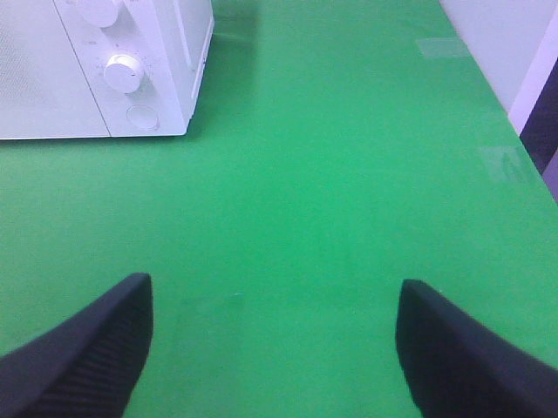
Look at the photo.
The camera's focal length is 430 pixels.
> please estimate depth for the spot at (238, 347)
around 365 millimeters
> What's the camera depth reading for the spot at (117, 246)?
around 436 millimeters
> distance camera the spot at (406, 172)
around 491 millimeters
